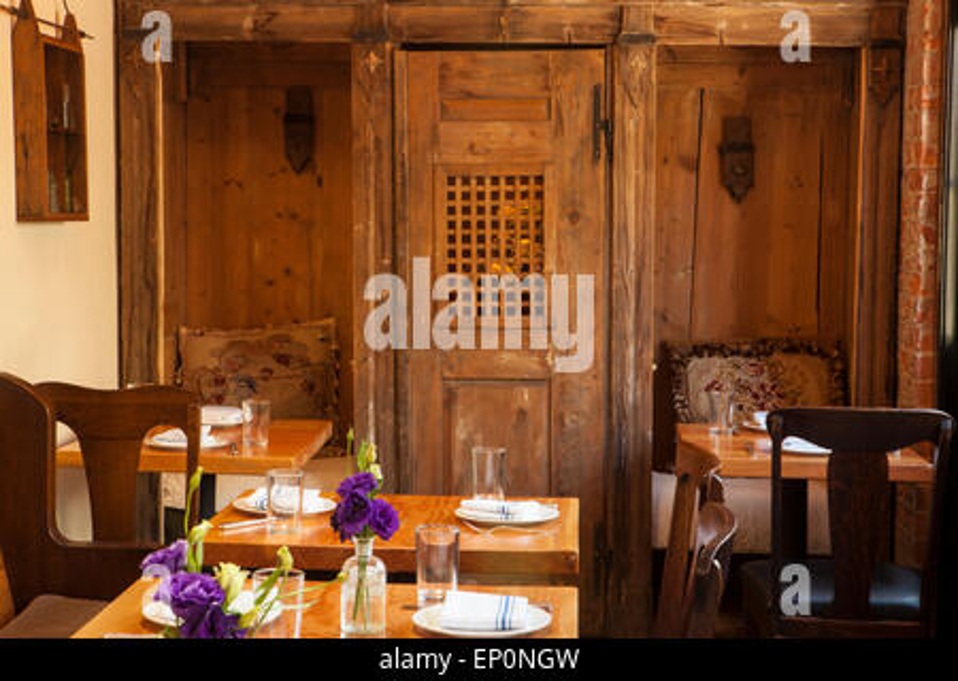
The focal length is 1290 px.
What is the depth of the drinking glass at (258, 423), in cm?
358.8
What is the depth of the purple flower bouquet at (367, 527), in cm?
201.4
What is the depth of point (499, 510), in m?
2.87
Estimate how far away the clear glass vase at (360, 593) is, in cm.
201.2
